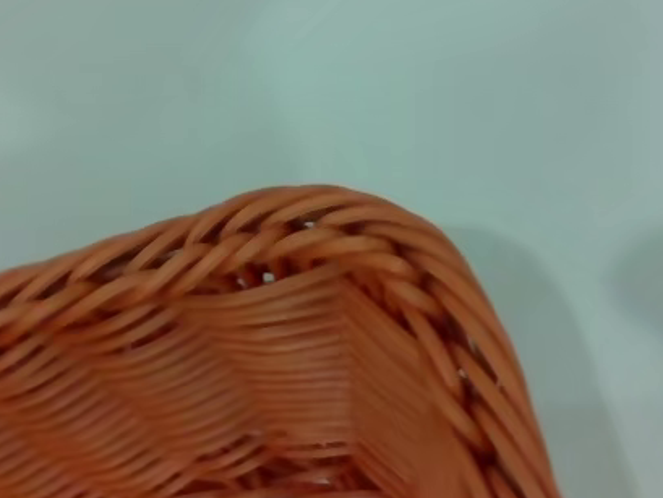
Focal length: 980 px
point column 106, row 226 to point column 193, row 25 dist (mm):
77
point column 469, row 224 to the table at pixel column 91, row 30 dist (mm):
145
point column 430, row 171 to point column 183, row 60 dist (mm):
93
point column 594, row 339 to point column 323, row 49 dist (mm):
135
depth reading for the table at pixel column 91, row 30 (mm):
336
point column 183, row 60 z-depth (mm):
337
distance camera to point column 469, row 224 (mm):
334
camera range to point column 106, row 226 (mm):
323
